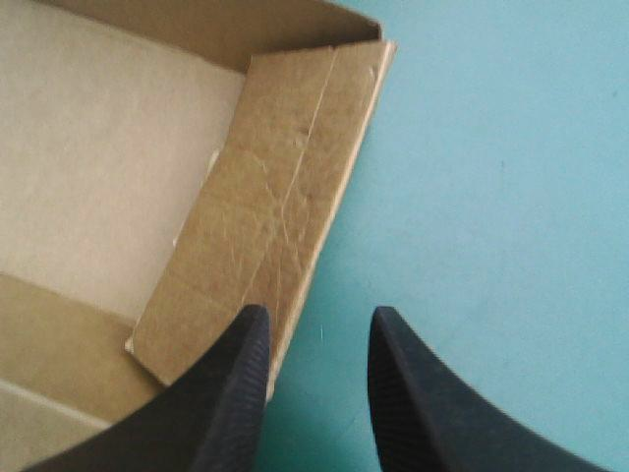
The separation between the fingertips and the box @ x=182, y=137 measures 223 mm.
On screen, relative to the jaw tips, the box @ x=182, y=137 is higher.
